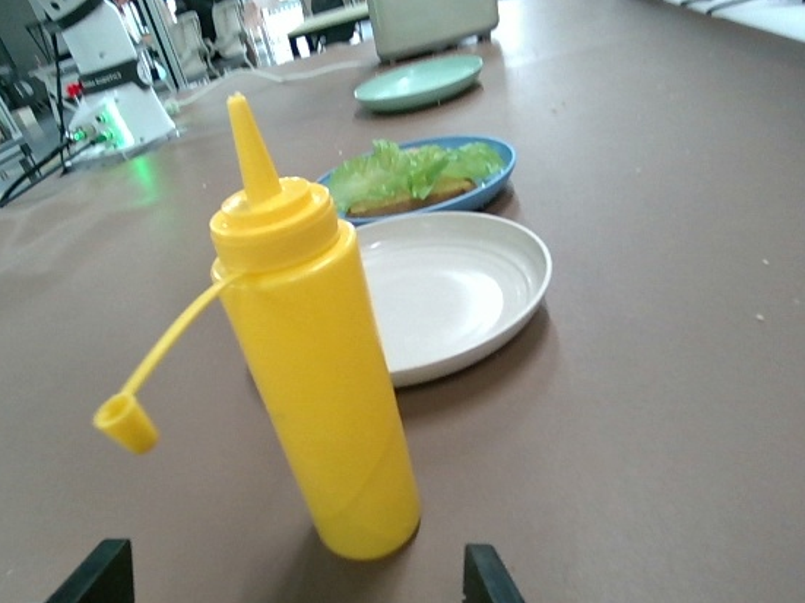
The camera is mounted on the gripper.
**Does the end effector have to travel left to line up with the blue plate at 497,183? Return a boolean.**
False

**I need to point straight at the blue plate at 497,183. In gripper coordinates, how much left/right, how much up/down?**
Right: 14.2 cm / up: 16.1 cm

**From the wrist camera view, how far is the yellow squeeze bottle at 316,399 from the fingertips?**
~4.8 cm

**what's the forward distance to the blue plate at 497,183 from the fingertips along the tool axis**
~31.9 cm

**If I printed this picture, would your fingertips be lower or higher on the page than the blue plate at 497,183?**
Lower

